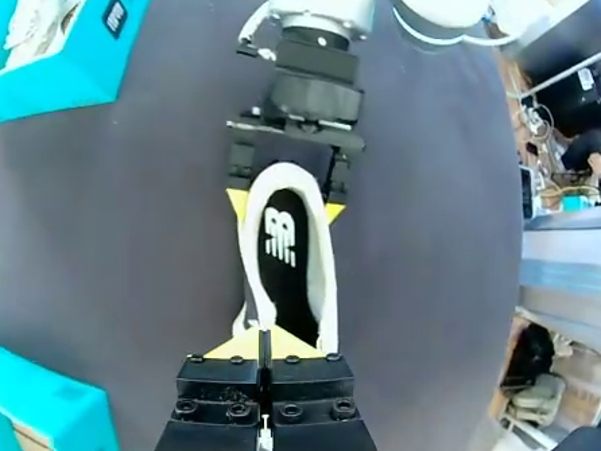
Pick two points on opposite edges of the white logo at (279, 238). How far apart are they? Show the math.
True size ~ 4.8 cm
Endpoints: (279, 212), (279, 259)
Apparent size = 259 - 212 = 47 px
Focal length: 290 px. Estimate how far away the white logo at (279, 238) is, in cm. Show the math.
Distance from the camera = focal length * true size / apparent size = 290 * 4.8 / 47 = 29.6 cm
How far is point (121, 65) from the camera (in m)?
0.324
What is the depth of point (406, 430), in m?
0.311
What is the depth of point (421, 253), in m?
0.328
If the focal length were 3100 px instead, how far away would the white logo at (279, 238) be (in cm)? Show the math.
Distance from the camera = focal length * true size / apparent size = 3100 * 4.8 / 47 = 316.6 cm
